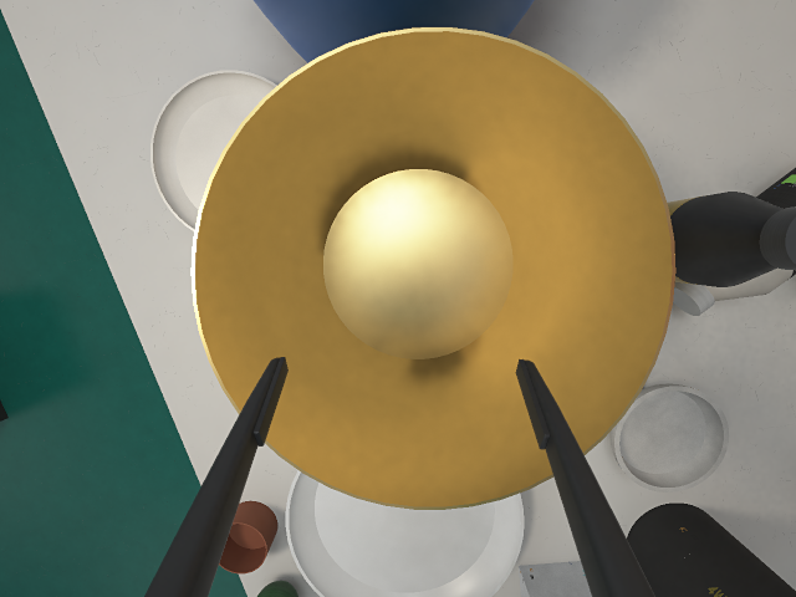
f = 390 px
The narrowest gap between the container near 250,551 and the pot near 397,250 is 18.3 cm.
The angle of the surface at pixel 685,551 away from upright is 0 deg.
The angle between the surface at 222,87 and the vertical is 62 deg.
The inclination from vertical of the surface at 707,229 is 24 deg.
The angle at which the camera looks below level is 83 deg.
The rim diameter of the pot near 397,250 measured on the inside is 20.2 cm.
